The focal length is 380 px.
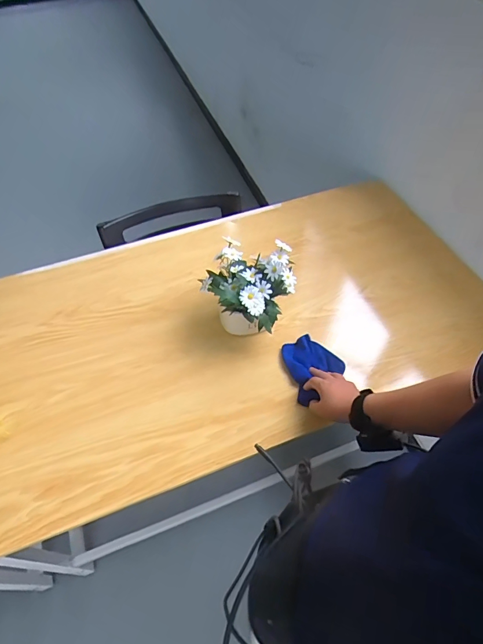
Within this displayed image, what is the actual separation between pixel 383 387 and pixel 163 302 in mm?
502

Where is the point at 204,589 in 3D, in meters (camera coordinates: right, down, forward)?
(-0.124, 0.901, 1.281)

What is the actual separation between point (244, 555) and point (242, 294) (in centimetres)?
105.1

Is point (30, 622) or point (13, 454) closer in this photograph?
point (13, 454)

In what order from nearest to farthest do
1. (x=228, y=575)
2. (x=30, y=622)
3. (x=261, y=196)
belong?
1. (x=30, y=622)
2. (x=228, y=575)
3. (x=261, y=196)

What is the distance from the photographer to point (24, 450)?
0.667 metres

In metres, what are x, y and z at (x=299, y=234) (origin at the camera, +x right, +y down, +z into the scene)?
(0.151, -0.230, 0.996)

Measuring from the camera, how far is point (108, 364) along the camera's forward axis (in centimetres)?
76.8

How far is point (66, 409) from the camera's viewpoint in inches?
27.89

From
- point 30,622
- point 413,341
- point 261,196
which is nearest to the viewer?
point 413,341

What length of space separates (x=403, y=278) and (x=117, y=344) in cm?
65.0

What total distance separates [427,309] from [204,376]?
0.495m

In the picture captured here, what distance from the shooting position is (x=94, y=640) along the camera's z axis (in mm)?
1154

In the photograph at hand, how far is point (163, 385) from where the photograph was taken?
74.0 cm

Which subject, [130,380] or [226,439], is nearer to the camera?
[226,439]

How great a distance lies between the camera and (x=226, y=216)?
103.7 centimetres

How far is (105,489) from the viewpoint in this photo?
2.060 feet

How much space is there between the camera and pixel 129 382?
2.441ft

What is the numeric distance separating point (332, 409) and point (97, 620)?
112.8 cm

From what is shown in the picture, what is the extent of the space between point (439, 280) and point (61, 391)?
33.20 inches

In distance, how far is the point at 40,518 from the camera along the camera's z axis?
606 mm

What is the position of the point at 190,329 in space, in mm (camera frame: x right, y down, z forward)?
(-111, 16, 824)

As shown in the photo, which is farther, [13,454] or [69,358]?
[69,358]
